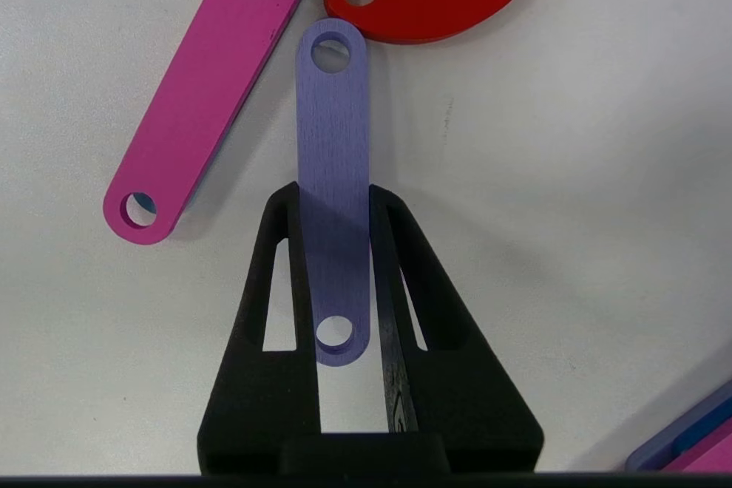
If you average the pixel positions of the slanted pink strip at (207, 95) and the short purple strip at (332, 126), is the result to the right or left of the slanted pink strip at (207, 95)?
(a) right
(b) left
-> (a) right
Which way does the short purple strip at (332, 126) slide in the picture if it's pulled away from the slanted pink strip at (207, 95), left or right?
(a) right
(b) left
-> (a) right
